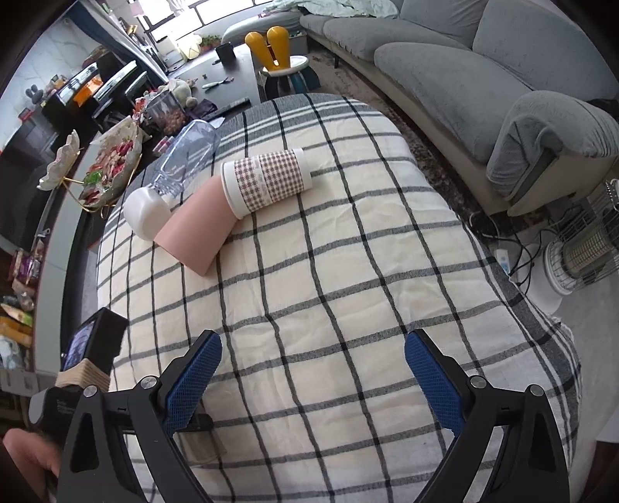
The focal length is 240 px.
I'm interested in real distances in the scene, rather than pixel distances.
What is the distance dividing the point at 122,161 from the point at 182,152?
38.7 centimetres

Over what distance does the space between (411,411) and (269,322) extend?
163 millimetres

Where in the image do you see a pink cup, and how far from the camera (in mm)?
(197, 228), 222 mm

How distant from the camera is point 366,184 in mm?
266

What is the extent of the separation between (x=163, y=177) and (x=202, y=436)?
1.128 ft

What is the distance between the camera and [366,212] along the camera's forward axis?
253mm

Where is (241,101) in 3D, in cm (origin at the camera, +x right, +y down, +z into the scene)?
(-19.9, -46.1, 53.5)

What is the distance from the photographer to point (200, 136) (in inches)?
11.47

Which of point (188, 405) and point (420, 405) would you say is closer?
point (188, 405)

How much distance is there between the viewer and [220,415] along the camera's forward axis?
0.666 feet

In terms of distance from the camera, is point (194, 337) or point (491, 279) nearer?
point (491, 279)

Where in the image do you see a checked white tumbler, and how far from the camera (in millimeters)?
[267,181], 233 millimeters

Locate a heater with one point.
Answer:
[583,252]

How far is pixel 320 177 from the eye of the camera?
11.10 inches

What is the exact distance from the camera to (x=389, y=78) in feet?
2.301

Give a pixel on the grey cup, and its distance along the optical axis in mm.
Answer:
(204, 444), 191 mm

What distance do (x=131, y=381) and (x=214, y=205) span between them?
0.272 m

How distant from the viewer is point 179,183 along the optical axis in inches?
11.67

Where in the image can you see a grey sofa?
[464,77]

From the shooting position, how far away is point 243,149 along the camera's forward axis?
1.078ft

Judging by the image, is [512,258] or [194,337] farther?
[512,258]

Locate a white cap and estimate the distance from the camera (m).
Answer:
(147, 214), 0.260 m

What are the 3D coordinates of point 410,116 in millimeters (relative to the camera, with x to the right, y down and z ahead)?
(372, -567, 723)
